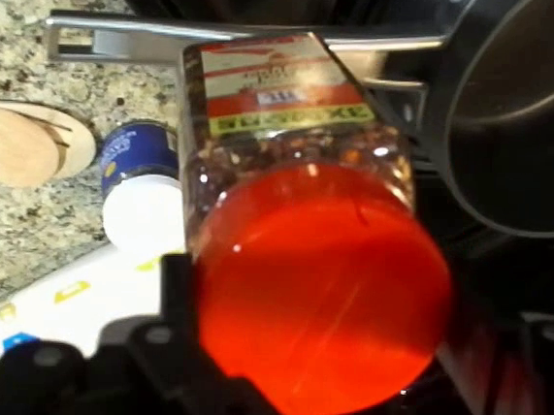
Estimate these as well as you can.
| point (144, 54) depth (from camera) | 312 millimetres. |
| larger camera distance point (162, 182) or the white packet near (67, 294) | The white packet near (67, 294). |
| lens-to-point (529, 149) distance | 500 millimetres. |
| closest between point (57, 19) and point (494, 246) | Point (57, 19). |
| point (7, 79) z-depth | 481 millimetres. |
